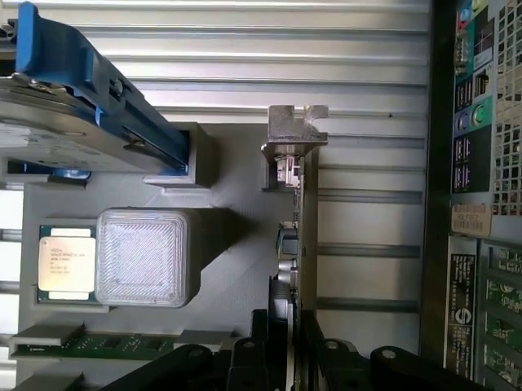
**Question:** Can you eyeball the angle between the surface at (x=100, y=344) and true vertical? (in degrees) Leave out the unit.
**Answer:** 12

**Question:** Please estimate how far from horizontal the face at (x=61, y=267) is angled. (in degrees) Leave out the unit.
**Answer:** 2

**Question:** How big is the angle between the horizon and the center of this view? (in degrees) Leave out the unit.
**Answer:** 88

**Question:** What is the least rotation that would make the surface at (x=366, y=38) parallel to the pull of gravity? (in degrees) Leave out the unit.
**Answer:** 90

